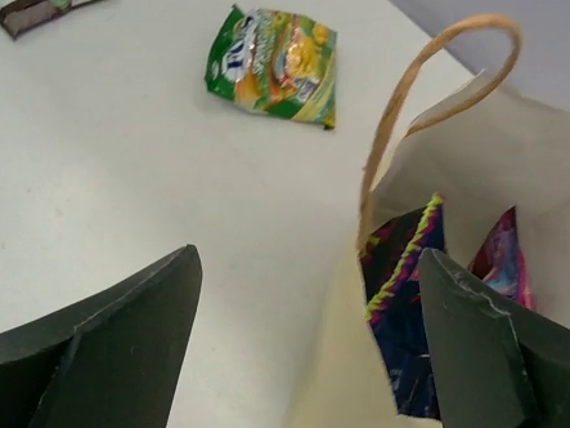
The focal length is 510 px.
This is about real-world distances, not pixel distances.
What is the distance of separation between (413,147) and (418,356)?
0.506 ft

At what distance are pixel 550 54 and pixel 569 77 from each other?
1.36 inches

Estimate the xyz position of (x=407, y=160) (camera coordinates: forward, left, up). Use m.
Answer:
(0.358, -0.089, 0.039)

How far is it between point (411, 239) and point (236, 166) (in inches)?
9.92

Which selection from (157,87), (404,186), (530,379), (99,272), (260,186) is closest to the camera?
(530,379)

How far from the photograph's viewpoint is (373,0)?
67.1 cm

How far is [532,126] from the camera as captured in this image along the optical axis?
11.53 inches

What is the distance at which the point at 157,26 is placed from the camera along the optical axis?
1.995 ft

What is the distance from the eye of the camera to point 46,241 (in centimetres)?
48.5

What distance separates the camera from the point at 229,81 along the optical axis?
0.536 metres

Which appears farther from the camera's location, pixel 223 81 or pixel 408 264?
pixel 223 81

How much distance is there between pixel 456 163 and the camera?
35.0 centimetres

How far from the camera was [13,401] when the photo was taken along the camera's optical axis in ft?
0.217

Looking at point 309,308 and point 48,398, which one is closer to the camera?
point 48,398

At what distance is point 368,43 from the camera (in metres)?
0.637

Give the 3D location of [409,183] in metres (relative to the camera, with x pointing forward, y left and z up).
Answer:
(0.378, -0.096, 0.023)

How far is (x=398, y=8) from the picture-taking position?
67.9cm

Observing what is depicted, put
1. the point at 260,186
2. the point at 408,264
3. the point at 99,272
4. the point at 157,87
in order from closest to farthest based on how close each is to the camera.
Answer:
the point at 408,264
the point at 99,272
the point at 260,186
the point at 157,87

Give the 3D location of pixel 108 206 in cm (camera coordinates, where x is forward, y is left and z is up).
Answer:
(50.5, 17.0, 0.7)

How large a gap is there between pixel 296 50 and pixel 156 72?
160mm

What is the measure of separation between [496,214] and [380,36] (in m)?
0.355

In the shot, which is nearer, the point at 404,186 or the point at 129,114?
the point at 404,186

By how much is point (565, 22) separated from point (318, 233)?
0.349 m
